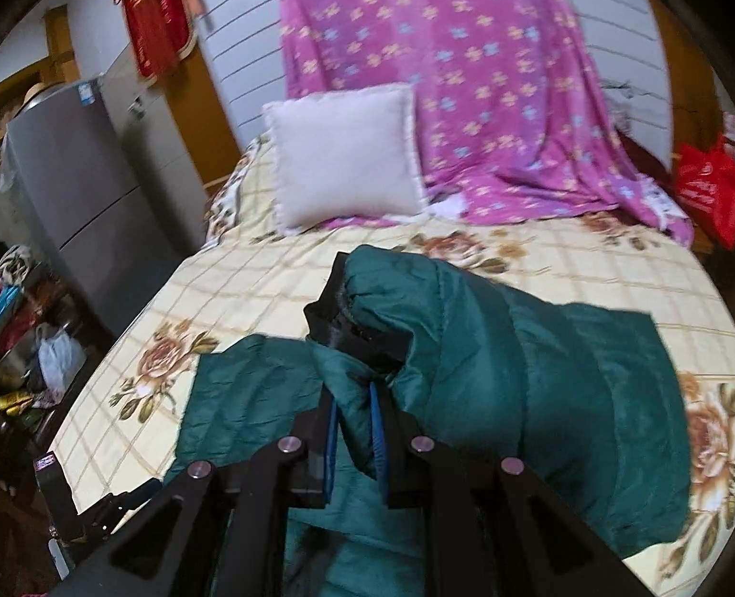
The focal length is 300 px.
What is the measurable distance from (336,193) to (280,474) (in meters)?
0.721

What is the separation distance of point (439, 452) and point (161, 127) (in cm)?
179.0

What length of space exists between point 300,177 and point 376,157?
0.204 metres

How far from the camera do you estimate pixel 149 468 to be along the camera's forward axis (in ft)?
0.966

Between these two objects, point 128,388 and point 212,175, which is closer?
point 128,388

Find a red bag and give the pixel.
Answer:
(707, 195)

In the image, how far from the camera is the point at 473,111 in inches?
26.05

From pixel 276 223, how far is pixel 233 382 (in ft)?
1.922

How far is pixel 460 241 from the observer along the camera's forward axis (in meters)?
0.551

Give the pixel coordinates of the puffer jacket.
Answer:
(506, 367)

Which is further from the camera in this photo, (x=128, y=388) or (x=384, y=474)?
(x=128, y=388)

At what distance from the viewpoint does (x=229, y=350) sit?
38.1cm

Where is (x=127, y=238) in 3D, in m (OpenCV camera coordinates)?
(-1.120, -0.303, 1.017)

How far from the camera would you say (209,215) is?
911 millimetres

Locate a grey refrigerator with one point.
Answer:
(90, 186)

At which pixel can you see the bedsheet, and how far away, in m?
[267, 291], 0.567 m

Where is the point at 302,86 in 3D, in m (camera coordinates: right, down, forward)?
(-0.175, -0.615, 0.668)

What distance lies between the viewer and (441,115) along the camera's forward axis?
27.42 inches

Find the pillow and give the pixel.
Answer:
(343,152)

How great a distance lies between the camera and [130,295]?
42.71 inches

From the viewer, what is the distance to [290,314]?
1.618 ft
